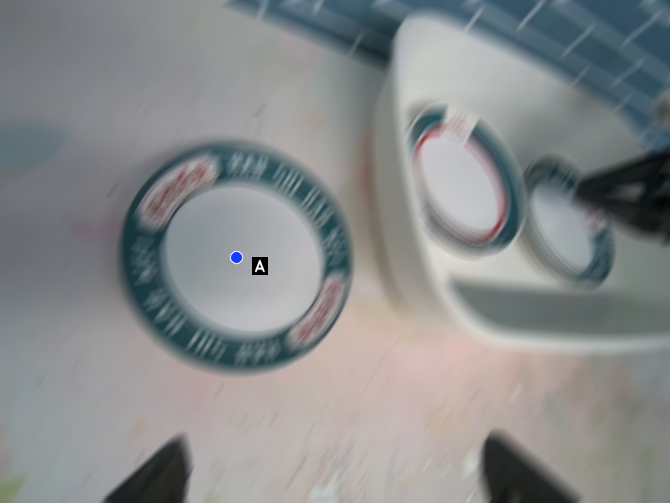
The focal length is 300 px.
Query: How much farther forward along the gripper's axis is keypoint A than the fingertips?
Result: 17.7 cm
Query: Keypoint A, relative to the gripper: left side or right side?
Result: left
